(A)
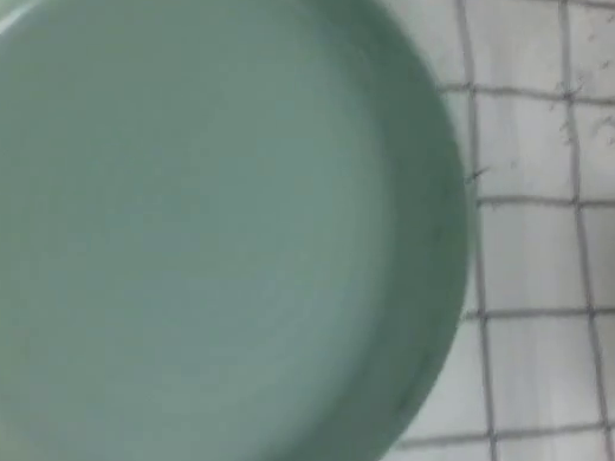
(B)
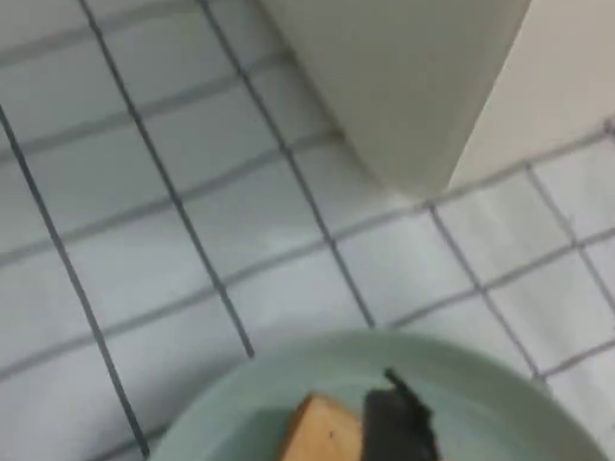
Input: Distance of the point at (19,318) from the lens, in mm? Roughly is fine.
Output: It's roughly 378 millimeters from the lens.
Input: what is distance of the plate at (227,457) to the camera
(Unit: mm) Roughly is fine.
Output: About 364 millimeters from the camera.
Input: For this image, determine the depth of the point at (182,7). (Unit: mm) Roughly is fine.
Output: 449 millimeters, roughly.
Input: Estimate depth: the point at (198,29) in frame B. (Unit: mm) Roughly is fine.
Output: That's 445 millimeters.
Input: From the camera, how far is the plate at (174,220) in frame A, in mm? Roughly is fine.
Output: Close to 328 millimeters.
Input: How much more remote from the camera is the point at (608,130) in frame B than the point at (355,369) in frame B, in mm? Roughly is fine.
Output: 86 millimeters behind.
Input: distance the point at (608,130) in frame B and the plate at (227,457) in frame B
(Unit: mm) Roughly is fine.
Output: 222 millimeters or so.
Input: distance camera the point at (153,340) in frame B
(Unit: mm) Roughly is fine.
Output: Depth: 383 millimeters.
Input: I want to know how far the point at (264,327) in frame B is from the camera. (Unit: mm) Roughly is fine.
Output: The depth is 393 millimeters.
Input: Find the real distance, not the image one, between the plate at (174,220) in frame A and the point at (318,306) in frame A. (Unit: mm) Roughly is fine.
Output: 55 millimeters
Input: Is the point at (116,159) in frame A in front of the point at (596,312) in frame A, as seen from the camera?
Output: Yep.
